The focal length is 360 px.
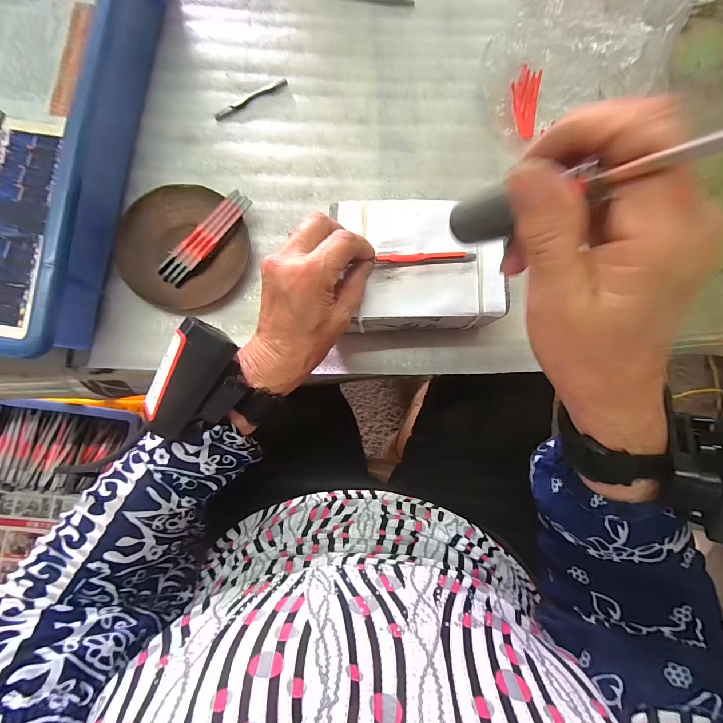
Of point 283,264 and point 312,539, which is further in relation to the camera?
point 312,539

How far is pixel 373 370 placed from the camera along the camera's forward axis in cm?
33.5

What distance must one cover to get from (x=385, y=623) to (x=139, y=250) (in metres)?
0.351

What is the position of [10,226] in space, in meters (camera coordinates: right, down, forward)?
(-0.325, -0.125, 0.330)

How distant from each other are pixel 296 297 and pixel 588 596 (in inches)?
10.65

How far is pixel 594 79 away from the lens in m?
0.370

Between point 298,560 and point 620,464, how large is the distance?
0.212 m

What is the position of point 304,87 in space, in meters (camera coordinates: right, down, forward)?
(-0.058, -0.279, 0.363)

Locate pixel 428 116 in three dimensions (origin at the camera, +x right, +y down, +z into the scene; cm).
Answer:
(6.9, -25.2, 36.6)

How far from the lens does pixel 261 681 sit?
0.158 m

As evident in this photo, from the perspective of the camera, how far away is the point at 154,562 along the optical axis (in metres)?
0.245

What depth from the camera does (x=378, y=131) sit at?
1.187 ft

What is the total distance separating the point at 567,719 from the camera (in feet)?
0.524

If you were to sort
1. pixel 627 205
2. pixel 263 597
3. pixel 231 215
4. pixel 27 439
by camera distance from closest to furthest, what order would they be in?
pixel 627 205 < pixel 263 597 < pixel 231 215 < pixel 27 439

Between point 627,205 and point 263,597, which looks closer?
point 627,205

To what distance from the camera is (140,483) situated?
235 mm

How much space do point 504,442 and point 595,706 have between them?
217 mm

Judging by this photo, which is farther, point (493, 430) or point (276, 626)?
point (493, 430)

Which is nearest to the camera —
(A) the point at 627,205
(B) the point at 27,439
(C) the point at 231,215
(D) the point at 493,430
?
(A) the point at 627,205

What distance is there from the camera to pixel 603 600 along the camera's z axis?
22.4 cm

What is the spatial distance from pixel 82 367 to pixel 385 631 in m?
0.325

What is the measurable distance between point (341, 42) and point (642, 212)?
396 millimetres

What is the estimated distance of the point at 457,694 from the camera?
0.530 ft
